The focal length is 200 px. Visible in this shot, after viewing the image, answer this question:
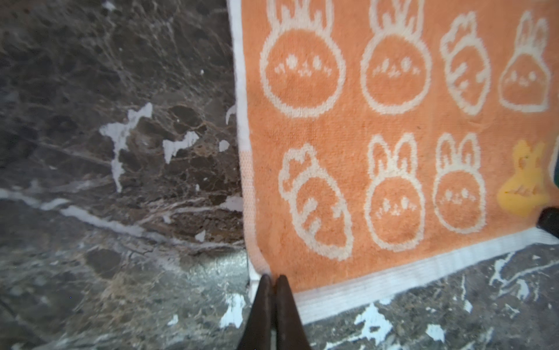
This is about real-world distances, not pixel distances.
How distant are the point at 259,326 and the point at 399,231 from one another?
117mm

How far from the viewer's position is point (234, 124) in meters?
0.111

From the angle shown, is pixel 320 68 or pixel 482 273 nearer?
pixel 320 68

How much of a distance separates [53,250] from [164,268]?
5.4 centimetres

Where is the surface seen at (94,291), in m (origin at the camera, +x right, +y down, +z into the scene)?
(-0.098, 0.060, 0.108)

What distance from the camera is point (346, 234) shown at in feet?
0.414

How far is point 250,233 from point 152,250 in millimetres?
56

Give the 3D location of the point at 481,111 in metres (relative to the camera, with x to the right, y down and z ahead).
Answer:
(0.149, -0.042, 0.138)

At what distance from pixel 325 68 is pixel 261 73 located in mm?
37

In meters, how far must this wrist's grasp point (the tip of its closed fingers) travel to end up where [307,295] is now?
0.041

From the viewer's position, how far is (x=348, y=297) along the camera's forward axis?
5.25 inches

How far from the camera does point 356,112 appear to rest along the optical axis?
0.118 m

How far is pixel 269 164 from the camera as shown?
0.363ft

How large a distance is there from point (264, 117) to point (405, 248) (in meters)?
0.130

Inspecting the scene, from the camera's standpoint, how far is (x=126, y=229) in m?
0.107

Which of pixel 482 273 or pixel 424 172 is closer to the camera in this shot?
pixel 424 172

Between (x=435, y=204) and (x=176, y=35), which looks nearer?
(x=176, y=35)

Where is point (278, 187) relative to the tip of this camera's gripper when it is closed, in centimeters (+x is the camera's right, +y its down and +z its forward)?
(0.4, -4.4, 1.9)

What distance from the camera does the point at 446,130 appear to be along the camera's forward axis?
133mm

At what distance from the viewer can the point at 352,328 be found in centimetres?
15.2

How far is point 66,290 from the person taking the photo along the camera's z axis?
0.343 feet

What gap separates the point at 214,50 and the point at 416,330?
0.251 m

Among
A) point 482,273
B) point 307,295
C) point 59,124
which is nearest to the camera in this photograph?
point 59,124

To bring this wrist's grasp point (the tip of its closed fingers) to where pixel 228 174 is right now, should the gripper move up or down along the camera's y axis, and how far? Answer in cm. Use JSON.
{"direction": "up", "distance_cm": 5.1}

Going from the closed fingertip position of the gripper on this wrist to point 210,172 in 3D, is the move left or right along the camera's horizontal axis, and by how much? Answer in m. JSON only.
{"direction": "left", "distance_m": 0.034}

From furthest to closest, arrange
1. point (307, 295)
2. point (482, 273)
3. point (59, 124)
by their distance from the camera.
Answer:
1. point (482, 273)
2. point (307, 295)
3. point (59, 124)

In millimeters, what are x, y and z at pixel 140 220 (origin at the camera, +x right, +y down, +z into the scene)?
(-72, 23, 108)
